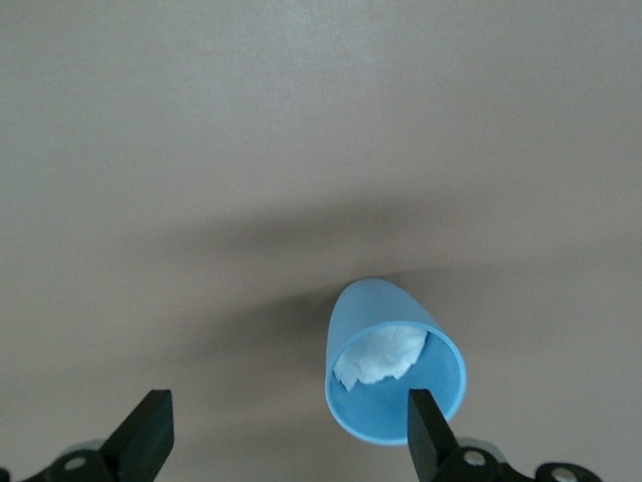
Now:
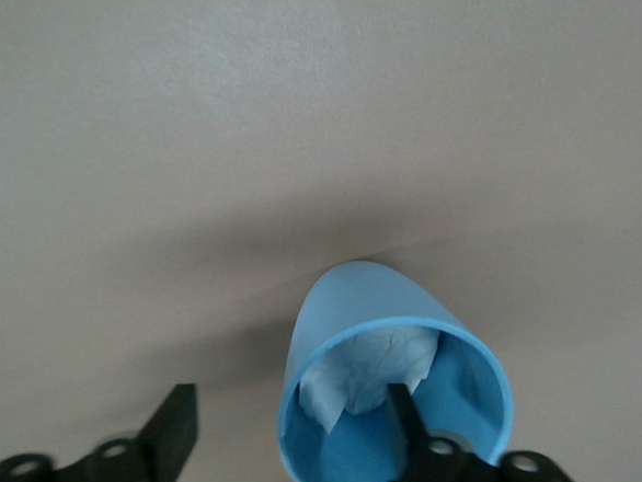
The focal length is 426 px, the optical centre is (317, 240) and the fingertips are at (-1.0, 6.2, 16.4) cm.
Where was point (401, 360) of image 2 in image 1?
[399, 349]
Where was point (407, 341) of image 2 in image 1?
[405, 337]
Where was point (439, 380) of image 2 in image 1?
[423, 366]
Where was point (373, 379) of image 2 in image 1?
[379, 360]
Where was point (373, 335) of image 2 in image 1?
[382, 331]
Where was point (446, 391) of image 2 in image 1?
[427, 374]
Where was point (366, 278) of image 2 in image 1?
[380, 292]
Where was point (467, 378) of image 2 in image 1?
[441, 365]
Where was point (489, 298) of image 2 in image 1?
[464, 313]
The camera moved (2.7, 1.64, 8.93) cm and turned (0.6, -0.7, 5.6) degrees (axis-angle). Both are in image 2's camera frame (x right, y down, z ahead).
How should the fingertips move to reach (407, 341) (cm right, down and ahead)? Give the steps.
Match in image 1: (405, 337)
Lens distortion: small
With the camera's turn undone = (405, 337) rotated by (-0.6, 0.7, -5.6) degrees = (420, 333)
Shift in x = 420 - 407 = 13 px
Pixels from centre = 420 - 317 = 103 px
Depth = (focal length * move right - pixels from centre * move ahead) / shift = (426 * 2.7 - 103 * 8.93) / 13 = (1150.2 - 919.79) / 13 = 230.41 / 13 = 17.7 cm
Right of the camera = (x - centre x) * depth / focal length = (407 - 317) * 17.7 / 426 = 3.7 cm
Down from the camera = (y - centre y) * depth / focal length = (341 - 240) * 17.7 / 426 = 4.2 cm
From the fingertips = (right, down, depth) - fingertips = (3.7, 4.2, 17.7) - (-1.0, 6.2, 16.4) = (4.7, -2.0, 1.3) cm
Between the fingers? no
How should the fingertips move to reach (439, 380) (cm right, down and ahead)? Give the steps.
Match in image 1: (423, 366)
Lens distortion: small
With the camera's turn undone = (423, 366) rotated by (-0.6, 0.7, -5.6) degrees = (441, 360)
Shift in y = 360 - 380 = -20 px
Pixels from centre = 360 - 240 = 120 px
Depth = (focal length * move down - pixels from centre * move ahead) / shift = (426 * 1.64 - 120 * 8.93) / (-20) = (698.64 - 1071.6) / (-20) = -372.96 / (-20) = 18.6 cm
Right of the camera = (x - centre x) * depth / focal length = (439 - 317) * 18.6 / 426 = 5.3 cm
Down from the camera = (y - centre y) * depth / focal length = (380 - 240) * 18.6 / 426 = 6.1 cm
From the fingertips = (right, down, depth) - fingertips = (5.3, 6.1, 18.6) - (-1.0, 6.2, 16.4) = (6.3, -0.1, 2.2) cm
Between the fingers? no
